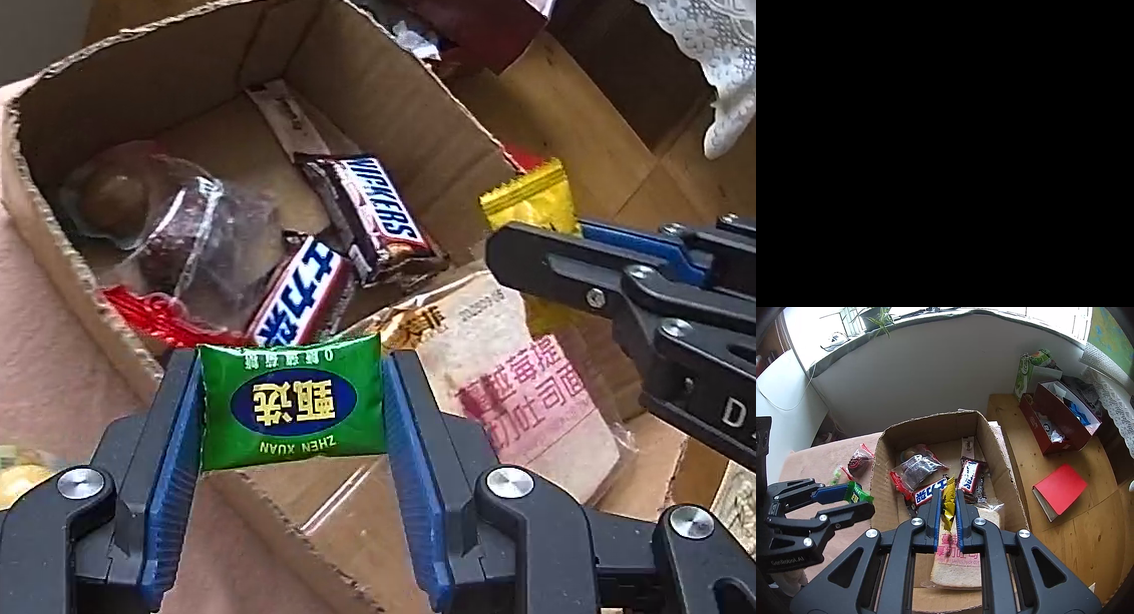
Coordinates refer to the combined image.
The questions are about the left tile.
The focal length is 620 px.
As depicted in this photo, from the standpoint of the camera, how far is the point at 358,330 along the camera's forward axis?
0.737ft

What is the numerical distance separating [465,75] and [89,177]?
0.68m

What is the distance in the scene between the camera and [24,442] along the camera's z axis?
0.592ft

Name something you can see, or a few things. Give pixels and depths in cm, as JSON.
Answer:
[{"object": "open cardboard box", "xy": [146, 42], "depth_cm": 19.5}, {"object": "green candy packet", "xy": [290, 401], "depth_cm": 11.8}, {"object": "yellow wrapper", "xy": [527, 194], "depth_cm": 17.1}]

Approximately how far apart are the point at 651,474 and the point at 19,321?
0.837 feet

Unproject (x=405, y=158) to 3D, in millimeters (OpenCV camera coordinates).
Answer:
(14, -70, 286)

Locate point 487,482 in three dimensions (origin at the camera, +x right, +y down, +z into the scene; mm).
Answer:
(16, 25, 84)

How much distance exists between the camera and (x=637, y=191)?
93.6 centimetres

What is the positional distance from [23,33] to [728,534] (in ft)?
2.99

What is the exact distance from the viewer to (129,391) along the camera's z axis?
0.678 feet

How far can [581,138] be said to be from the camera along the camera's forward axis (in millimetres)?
916

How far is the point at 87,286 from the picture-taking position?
0.15 metres

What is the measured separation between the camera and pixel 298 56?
0.28m

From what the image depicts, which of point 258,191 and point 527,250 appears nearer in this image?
point 527,250

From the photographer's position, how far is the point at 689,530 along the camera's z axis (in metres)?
0.07

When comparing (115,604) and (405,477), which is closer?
(115,604)

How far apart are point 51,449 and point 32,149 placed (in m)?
0.10

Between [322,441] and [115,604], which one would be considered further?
[322,441]
